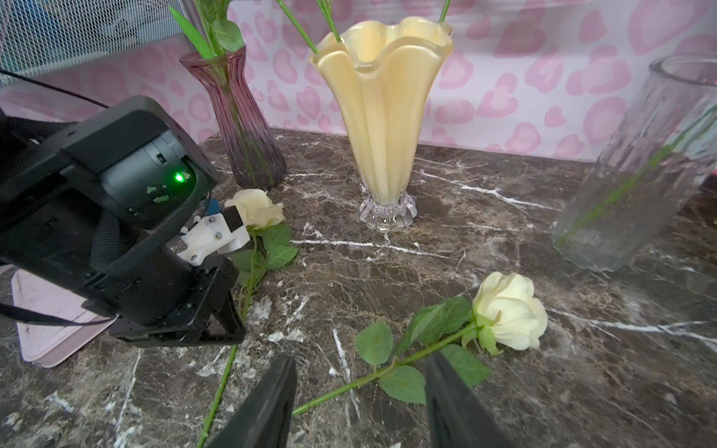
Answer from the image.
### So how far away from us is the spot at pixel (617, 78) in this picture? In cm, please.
39.8 cm

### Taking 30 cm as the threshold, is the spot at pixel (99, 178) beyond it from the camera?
no

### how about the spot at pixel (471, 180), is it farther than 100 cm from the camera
no

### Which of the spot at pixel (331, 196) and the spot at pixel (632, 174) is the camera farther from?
the spot at pixel (331, 196)

